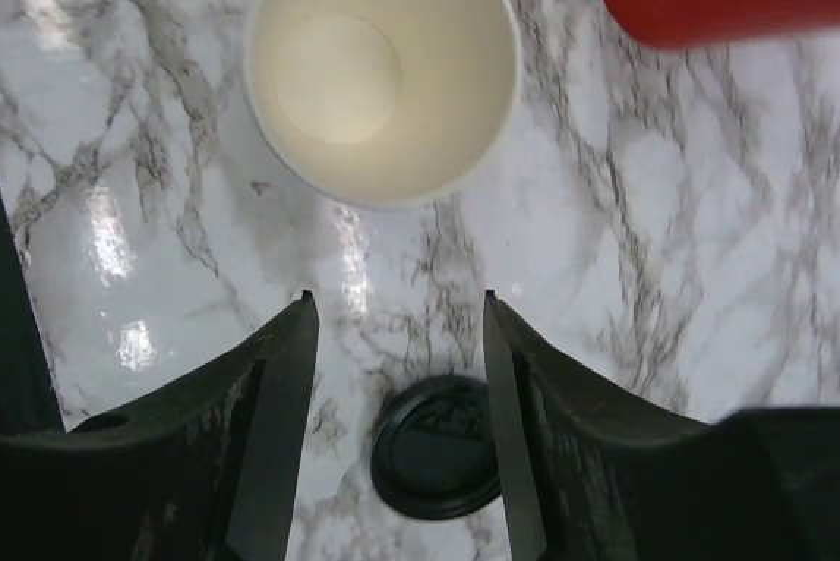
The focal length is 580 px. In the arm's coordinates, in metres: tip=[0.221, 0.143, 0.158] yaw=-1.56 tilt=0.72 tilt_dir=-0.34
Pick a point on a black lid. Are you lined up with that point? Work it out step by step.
Black lid: pixel (433, 467)
Spot straight below the gripper: (324, 219)
Offset right in the picture ≈ 0.056 m
Offset up in the picture ≈ -0.151 m
Picture right, in the arm's axes = (cos(yaw), sin(yaw)) = (cos(-1.56), sin(-1.56)) = (0.011, -1.000)
Picture up, in the arm's axes = (-sin(yaw), cos(yaw)) = (1.000, 0.011)
Move = offset right × picture right + offset up × picture up = 0.056 × (0.011, -1.000) + (-0.151) × (1.000, 0.011) = (-0.150, -0.058) m
Target = tip + move = (0.221, 0.143) + (-0.150, -0.058) = (0.071, 0.085) m
Distance to move = √((-0.150)² + (-0.058)²) = 0.161 m
Lined up (within 0.02 m)? 0.161 ≥ 0.02, so no
